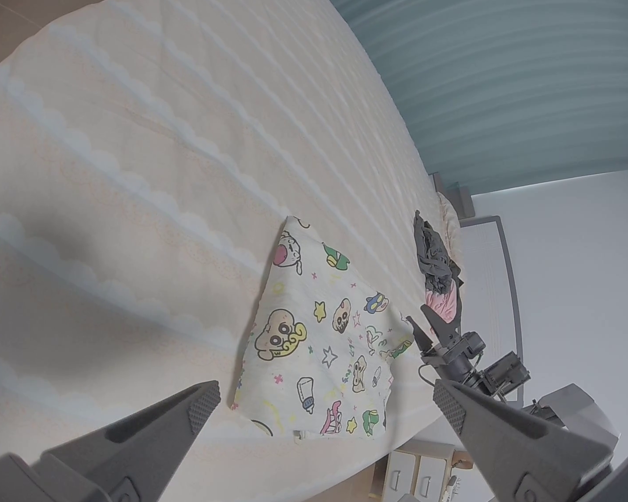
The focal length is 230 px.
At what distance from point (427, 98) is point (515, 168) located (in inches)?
39.23

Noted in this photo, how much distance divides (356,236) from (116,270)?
13.72 inches

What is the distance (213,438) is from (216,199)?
207mm

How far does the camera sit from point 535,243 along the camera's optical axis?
1.310 metres

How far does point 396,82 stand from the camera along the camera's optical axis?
1203 millimetres

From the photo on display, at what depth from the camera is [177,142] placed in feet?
0.588

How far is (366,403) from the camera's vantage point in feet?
0.894

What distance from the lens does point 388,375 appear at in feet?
1.128

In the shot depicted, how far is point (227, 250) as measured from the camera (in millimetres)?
201

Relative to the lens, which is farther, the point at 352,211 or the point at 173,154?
the point at 352,211

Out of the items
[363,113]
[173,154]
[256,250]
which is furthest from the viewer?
[363,113]

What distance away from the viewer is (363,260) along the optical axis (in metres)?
0.406

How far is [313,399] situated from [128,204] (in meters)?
0.226

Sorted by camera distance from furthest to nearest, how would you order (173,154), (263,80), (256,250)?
1. (263,80)
2. (256,250)
3. (173,154)

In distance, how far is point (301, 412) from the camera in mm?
172

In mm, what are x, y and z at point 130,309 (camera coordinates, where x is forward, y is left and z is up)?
(129, 126, -37)

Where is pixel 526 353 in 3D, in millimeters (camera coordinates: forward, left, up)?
(1035, -1391, -638)

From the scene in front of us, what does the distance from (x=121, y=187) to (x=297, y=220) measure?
0.177m

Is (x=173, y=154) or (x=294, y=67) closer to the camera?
(x=173, y=154)

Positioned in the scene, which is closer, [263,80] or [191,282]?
[191,282]

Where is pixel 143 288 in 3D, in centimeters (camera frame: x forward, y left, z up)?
(13.9, 12.1, -2.4)

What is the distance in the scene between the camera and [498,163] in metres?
1.487

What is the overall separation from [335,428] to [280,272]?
18.8 cm
